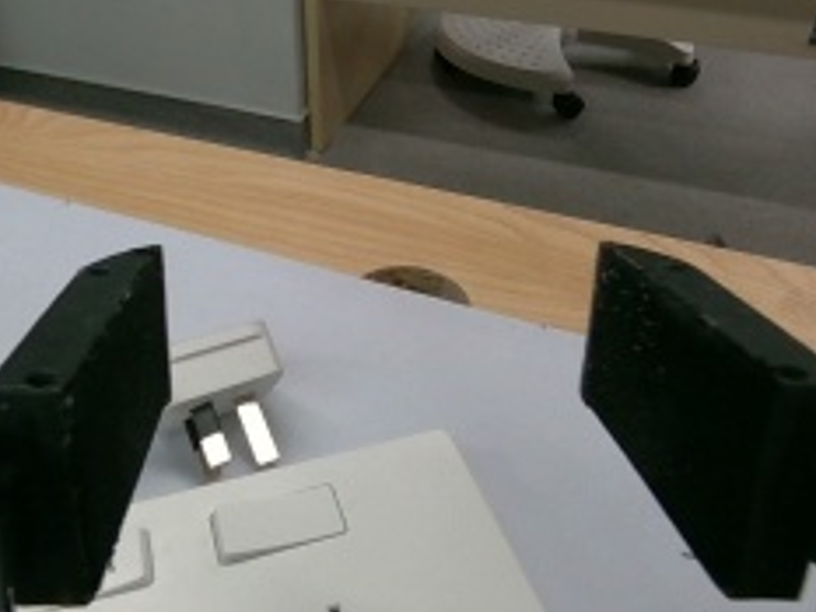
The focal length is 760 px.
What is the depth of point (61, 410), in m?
0.072
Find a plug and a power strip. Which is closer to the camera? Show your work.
Plug: pixel (225, 365), depth ≈ 20.5 cm
Power strip: pixel (327, 564), depth ≈ 16.6 cm
Depths: 16.6 < 20.5
Closer to the camera: power strip
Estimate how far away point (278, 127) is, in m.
1.529
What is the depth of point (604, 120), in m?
1.686
